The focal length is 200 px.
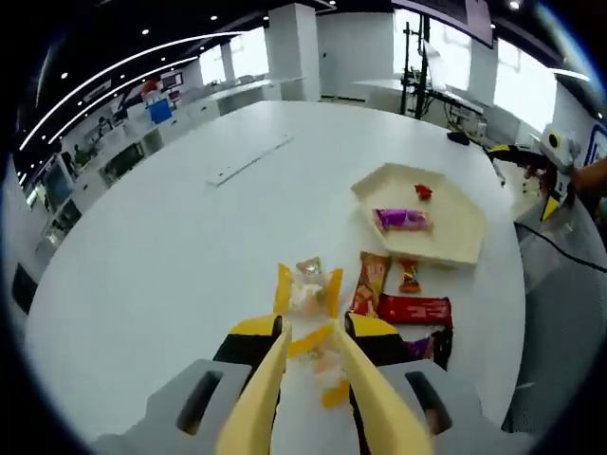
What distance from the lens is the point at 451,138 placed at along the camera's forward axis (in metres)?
0.515

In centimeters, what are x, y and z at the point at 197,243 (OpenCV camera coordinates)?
(-16.9, 1.9, 26.3)

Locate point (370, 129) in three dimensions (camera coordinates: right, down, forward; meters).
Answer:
(0.178, -0.307, 0.539)

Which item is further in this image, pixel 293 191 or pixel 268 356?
pixel 293 191

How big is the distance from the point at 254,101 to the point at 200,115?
104.2 cm

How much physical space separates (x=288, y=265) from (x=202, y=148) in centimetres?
54.1

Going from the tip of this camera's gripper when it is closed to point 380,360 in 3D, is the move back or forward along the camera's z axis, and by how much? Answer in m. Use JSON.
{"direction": "back", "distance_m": 0.062}

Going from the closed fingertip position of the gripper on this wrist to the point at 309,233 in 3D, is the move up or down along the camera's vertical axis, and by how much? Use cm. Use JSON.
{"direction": "up", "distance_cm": 4.6}

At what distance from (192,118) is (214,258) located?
2.253 meters

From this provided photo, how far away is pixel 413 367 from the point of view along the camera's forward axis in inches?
2.13

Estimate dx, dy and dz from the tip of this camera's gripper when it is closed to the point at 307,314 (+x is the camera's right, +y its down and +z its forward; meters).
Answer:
(-0.002, 0.034, 0.064)

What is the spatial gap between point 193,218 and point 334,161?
29.2 cm

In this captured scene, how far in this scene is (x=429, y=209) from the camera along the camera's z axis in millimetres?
279

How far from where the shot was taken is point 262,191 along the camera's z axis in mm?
339

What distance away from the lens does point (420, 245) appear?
0.760 ft

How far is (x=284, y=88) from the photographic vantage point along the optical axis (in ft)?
11.340

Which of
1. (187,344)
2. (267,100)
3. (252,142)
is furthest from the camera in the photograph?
(267,100)

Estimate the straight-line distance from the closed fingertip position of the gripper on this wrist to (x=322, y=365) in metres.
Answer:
0.063

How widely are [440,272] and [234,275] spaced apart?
0.252m

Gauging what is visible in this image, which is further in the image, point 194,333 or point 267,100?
point 267,100

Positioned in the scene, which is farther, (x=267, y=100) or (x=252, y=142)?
(x=267, y=100)

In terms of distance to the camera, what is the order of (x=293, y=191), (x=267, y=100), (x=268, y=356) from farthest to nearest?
(x=267, y=100)
(x=293, y=191)
(x=268, y=356)

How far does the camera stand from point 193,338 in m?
0.167

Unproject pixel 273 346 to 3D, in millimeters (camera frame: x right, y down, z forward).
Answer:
(-17, 50, 75)

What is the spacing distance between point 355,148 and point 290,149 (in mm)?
154

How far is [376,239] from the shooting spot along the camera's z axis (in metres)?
0.250

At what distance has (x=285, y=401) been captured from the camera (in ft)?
0.420
